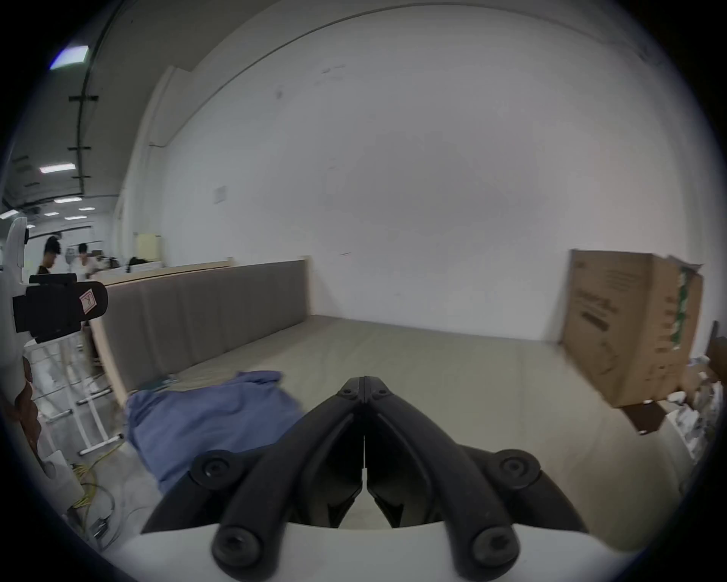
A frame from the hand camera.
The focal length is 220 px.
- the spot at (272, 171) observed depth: 1335 mm
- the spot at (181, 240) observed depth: 2087 mm
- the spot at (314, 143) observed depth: 1175 mm
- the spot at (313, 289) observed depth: 1359 mm
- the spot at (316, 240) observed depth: 1289 mm
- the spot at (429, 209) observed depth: 1007 mm
